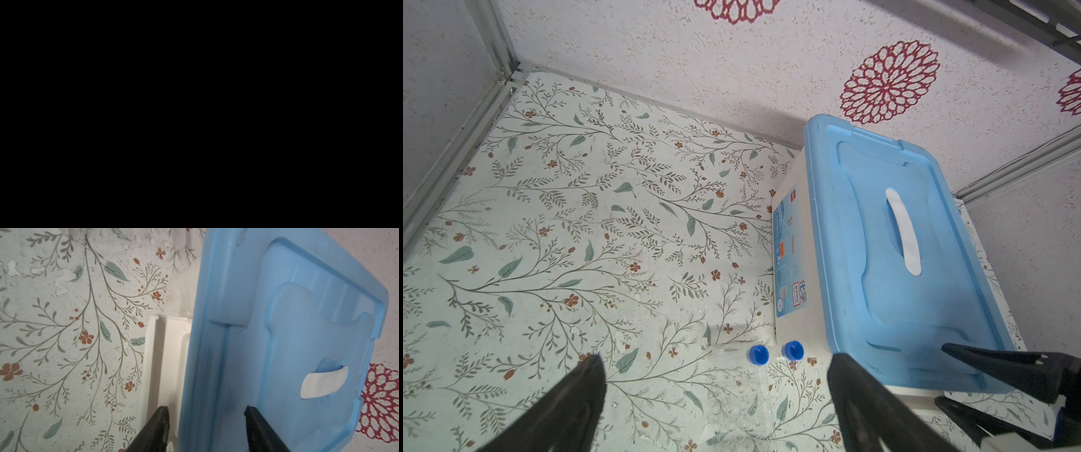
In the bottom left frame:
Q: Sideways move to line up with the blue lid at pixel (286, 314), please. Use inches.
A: Roughly 2.2 inches right.
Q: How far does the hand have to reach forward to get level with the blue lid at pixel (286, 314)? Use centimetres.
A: It's 3.7 centimetres.
